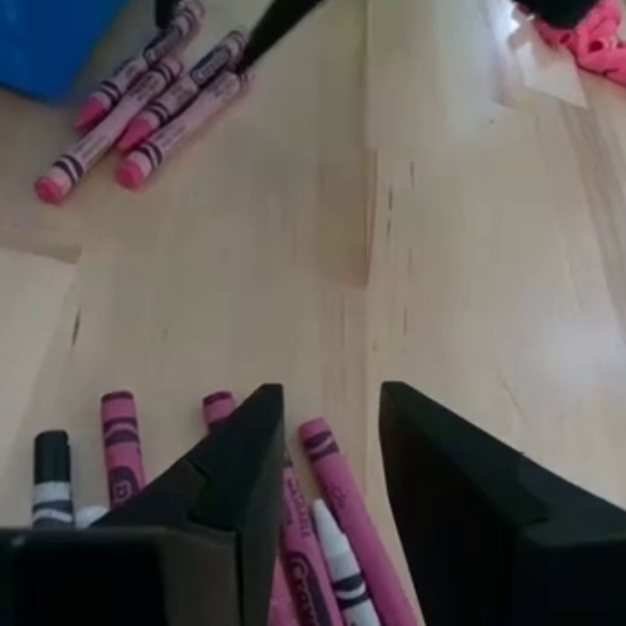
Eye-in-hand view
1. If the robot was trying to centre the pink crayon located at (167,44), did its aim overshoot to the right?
yes
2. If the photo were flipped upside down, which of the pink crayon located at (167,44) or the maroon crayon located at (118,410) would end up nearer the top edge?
the maroon crayon
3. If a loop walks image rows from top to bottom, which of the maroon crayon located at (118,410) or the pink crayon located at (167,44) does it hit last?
the maroon crayon
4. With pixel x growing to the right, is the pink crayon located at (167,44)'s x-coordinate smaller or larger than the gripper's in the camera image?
smaller
